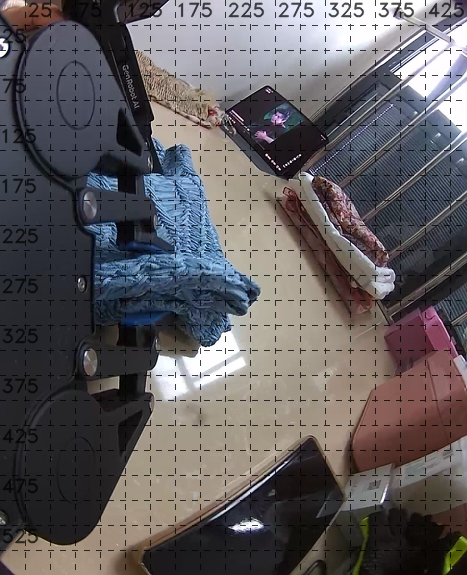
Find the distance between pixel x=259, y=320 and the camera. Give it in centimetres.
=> 24.0 cm
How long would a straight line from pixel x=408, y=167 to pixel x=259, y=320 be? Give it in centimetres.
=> 71.7 cm
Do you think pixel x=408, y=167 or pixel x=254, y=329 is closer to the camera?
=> pixel x=254, y=329
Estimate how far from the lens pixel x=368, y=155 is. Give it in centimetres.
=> 69.4 cm
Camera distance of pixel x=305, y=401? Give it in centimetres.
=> 21.7 cm
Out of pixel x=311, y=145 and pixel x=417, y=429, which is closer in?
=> pixel x=417, y=429
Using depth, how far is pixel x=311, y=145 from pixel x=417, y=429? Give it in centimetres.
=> 70.7 cm
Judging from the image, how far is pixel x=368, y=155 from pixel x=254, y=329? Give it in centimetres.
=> 76.0 cm
